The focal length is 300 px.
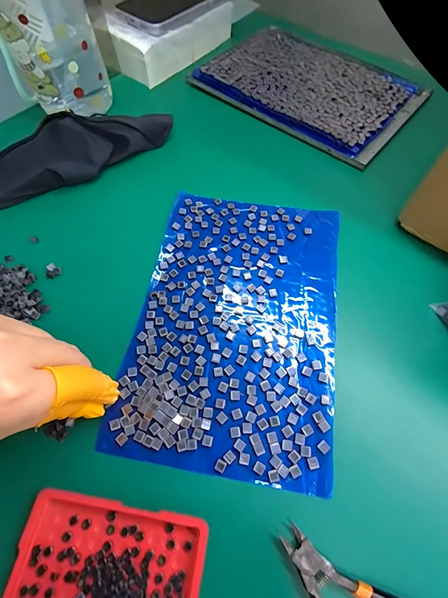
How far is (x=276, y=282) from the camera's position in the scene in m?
0.250

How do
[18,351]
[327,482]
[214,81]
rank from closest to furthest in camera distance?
1. [18,351]
2. [327,482]
3. [214,81]

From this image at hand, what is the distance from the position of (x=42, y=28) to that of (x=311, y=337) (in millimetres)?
379

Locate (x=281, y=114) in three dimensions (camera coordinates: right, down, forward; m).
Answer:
(0.064, -0.207, 0.340)

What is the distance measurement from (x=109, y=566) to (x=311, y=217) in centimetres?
28.9

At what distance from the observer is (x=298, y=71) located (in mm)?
379

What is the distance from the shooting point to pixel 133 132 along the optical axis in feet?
0.981

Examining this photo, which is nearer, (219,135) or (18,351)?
(18,351)

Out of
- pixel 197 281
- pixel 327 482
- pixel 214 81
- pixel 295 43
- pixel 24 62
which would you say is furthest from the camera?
pixel 295 43

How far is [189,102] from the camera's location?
0.391m

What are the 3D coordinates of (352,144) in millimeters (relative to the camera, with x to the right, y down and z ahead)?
(135, -162, 318)

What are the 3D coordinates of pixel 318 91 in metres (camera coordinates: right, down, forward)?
(0.113, -0.248, 0.362)

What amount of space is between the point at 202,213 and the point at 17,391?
0.689 ft

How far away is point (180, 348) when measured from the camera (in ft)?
0.732

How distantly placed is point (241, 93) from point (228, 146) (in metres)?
0.061

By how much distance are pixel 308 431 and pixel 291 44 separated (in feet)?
1.572

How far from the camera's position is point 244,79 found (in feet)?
1.217

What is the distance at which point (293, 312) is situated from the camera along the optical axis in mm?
238

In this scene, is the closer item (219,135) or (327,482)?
(327,482)

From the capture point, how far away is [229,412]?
203 mm

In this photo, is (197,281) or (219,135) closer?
(197,281)

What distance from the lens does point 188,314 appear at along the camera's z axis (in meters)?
0.235

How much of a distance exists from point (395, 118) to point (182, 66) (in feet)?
0.914
